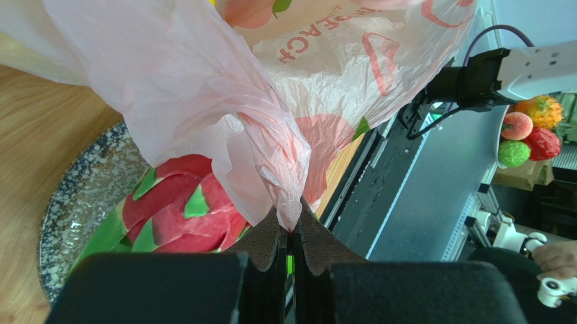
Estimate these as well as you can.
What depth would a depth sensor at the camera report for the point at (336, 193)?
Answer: ~45.9 cm
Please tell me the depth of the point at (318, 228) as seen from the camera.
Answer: ~10.0 cm
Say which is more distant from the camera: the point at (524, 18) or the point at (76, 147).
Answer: The point at (524, 18)
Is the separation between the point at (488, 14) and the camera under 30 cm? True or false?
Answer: False
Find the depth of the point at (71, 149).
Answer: ~23.4 cm
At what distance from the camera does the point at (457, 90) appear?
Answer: ~48.8 cm
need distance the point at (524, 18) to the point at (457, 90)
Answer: ~38.8 cm
